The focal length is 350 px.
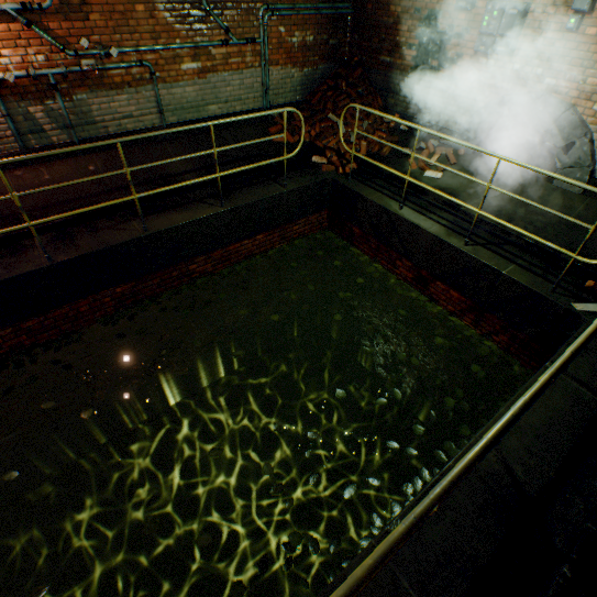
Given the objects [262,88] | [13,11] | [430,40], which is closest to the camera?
[13,11]

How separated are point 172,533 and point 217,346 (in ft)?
11.7

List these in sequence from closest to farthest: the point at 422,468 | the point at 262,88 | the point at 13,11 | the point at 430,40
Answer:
the point at 422,468, the point at 13,11, the point at 430,40, the point at 262,88

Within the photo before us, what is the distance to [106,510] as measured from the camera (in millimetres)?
6850

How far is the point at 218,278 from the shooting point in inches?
259

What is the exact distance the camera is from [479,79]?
5.99 metres

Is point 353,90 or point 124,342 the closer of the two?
point 124,342

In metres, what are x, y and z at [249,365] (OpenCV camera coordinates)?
(-1.20, 1.63, 8.64)

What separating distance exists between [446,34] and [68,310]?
7.78 meters

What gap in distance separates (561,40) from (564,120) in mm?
1103

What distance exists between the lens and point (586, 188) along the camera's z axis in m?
3.63

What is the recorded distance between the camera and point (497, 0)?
5326 mm

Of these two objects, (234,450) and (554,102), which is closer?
(554,102)

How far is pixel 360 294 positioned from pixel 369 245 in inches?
50.5

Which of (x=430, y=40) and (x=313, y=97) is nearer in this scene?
(x=430, y=40)

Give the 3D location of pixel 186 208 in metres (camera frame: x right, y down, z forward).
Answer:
(-1.82, -1.47, 5.73)

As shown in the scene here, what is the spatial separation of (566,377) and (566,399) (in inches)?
11.0

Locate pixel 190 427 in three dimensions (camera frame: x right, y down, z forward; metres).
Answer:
(-2.37, 2.83, 7.88)

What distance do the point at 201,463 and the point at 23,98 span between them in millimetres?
7188

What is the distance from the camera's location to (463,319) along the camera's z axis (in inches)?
221

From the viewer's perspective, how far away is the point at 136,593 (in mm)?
6214

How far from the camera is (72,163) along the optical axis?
5871mm

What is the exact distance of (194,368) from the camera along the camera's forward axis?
7627 millimetres
